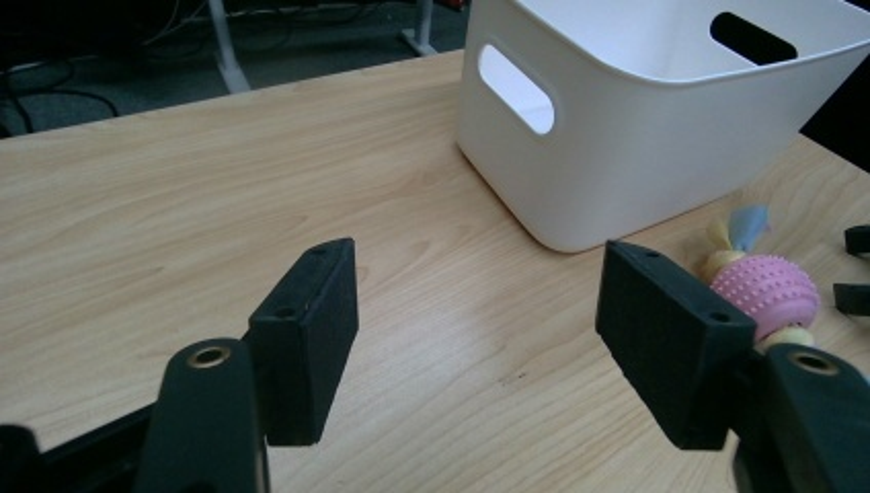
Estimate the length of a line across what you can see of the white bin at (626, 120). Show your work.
Physical size ≈ 25.9 cm
Opposite edges: (458, 126), (801, 126)
Size in the image = 801 - 458 = 343 px
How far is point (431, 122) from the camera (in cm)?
42.2
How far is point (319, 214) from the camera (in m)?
0.33
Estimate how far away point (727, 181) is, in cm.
35.9
